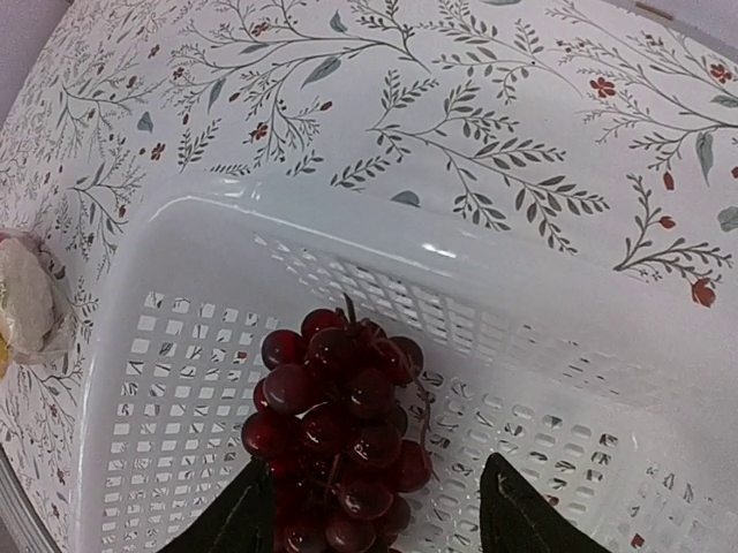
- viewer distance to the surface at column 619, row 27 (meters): 0.182
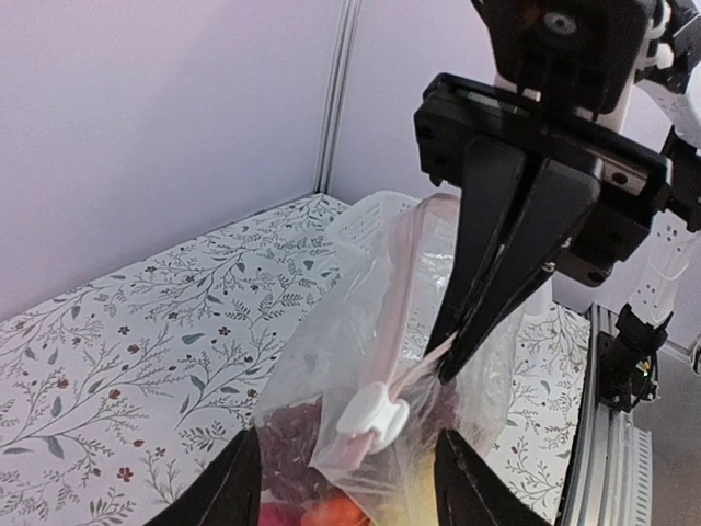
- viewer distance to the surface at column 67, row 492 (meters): 0.242
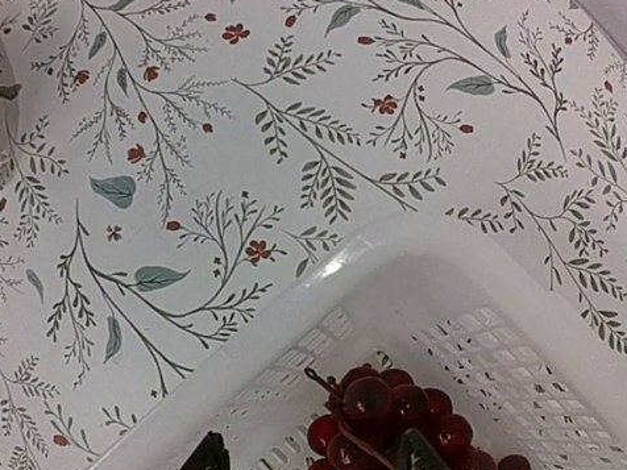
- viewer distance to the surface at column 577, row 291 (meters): 0.237
